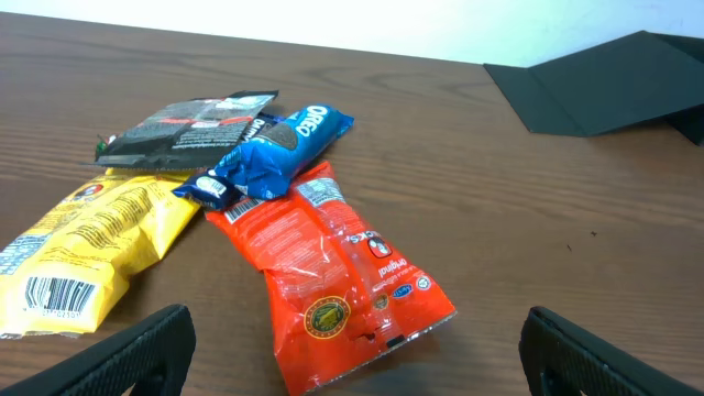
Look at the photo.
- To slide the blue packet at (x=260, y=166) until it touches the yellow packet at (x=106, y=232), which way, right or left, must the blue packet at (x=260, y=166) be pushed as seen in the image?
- left
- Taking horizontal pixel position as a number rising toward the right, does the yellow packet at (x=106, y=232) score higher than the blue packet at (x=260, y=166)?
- no
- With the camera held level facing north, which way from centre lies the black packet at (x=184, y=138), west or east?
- west
